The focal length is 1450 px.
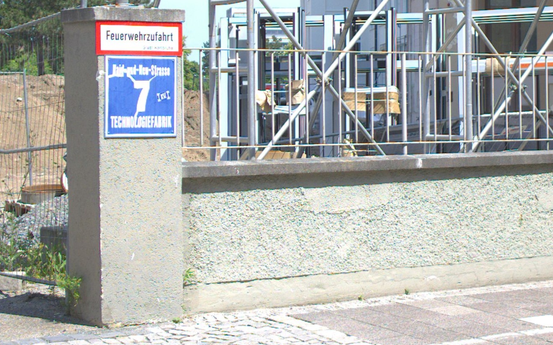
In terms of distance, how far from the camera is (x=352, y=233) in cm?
1000

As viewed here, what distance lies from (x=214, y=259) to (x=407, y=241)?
1530 mm

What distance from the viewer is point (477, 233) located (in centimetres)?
1054

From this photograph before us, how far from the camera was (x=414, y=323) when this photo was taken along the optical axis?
9.44 m

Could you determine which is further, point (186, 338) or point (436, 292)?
point (436, 292)

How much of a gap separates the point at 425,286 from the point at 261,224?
1.45 meters

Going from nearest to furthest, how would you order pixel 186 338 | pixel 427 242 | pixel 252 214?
1. pixel 186 338
2. pixel 252 214
3. pixel 427 242

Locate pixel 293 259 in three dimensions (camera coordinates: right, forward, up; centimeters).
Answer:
(11, 975, -58)

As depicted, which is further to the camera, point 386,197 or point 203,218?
point 386,197

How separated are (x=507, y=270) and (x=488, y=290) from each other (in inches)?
8.7

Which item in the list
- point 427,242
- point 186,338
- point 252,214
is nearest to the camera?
point 186,338

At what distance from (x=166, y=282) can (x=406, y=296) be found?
1948mm

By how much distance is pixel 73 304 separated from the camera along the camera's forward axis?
32.3 ft

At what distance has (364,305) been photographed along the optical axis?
32.9ft

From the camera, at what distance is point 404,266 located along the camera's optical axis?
1022 cm

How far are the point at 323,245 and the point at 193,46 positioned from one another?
167cm

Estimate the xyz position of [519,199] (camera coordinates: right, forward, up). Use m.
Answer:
(1.81, 10.74, -0.20)

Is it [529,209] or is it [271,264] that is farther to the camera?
[529,209]

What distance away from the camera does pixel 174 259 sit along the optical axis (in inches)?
360

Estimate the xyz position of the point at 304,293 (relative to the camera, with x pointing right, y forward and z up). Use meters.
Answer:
(0.19, 9.78, -0.81)

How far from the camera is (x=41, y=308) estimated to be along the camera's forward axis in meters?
9.86

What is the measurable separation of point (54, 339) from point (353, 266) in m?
2.25

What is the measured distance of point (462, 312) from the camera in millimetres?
9698
